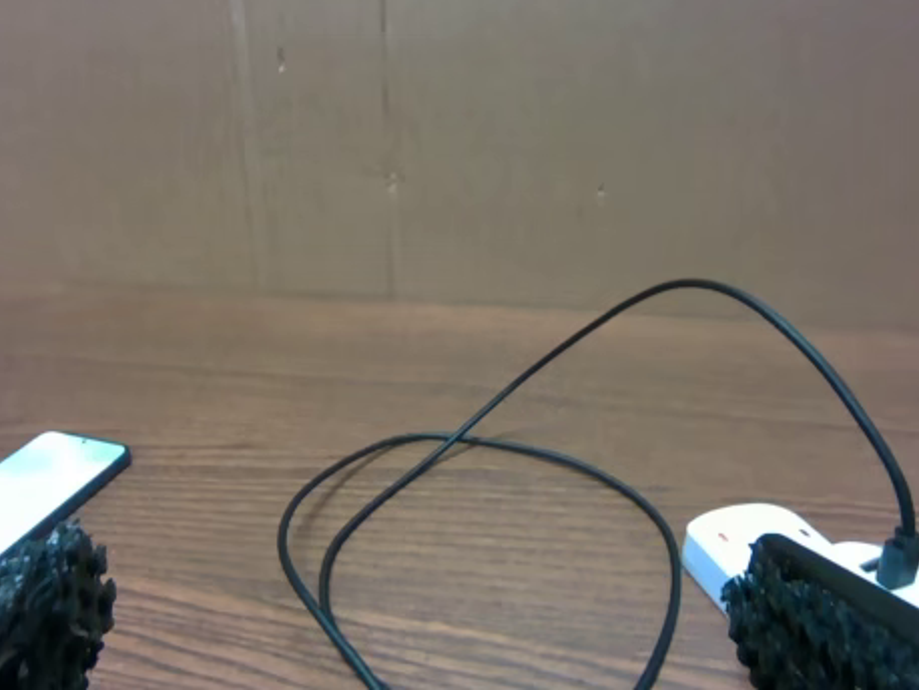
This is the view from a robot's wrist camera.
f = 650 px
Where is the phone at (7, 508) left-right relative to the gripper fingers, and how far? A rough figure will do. From here, 10in to the left.
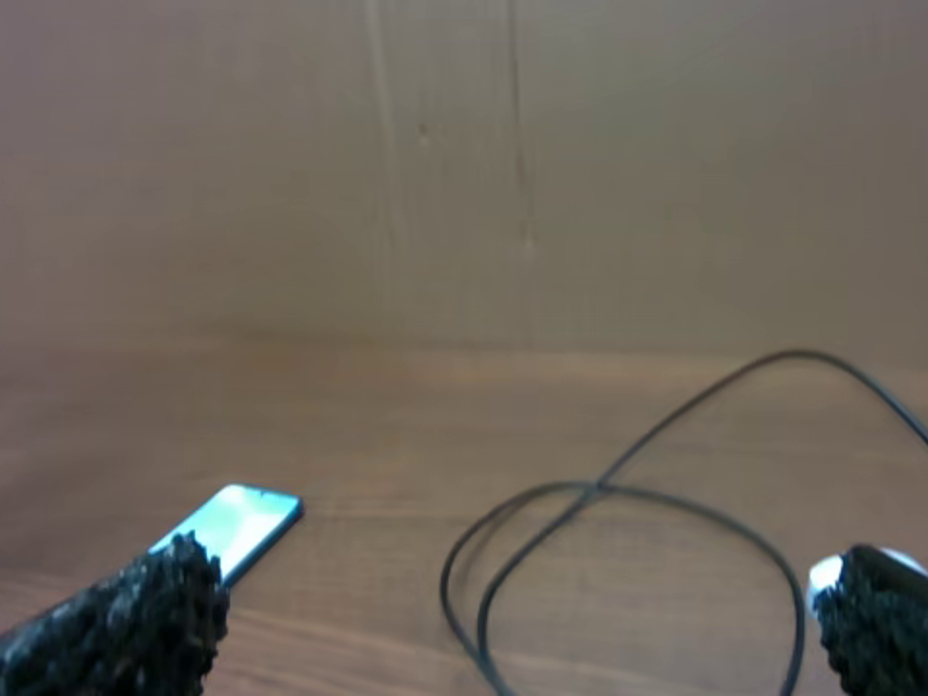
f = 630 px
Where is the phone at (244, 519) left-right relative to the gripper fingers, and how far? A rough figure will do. From here, 8in to the left.
